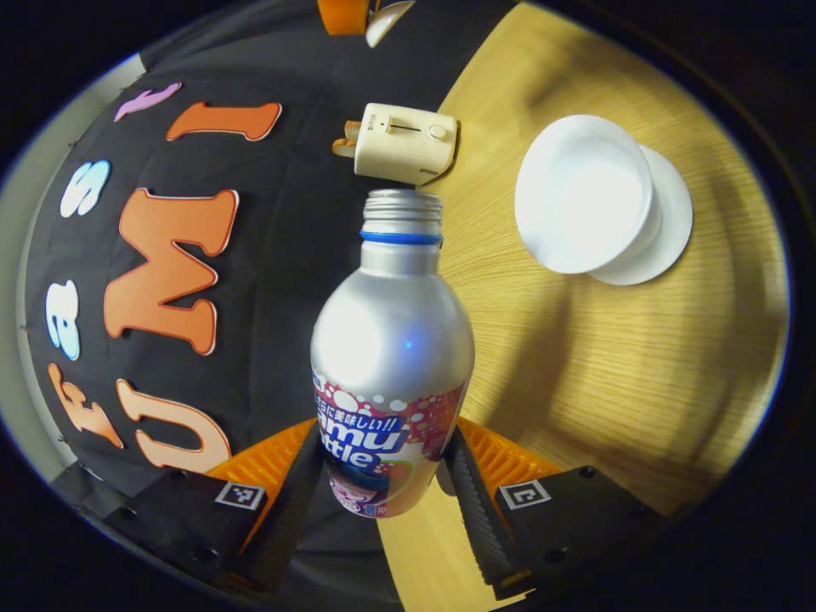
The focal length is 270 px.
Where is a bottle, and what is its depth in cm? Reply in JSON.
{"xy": [391, 345], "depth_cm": 8.0}
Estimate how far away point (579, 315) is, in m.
0.126
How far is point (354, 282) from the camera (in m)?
0.091
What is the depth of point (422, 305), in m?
0.085
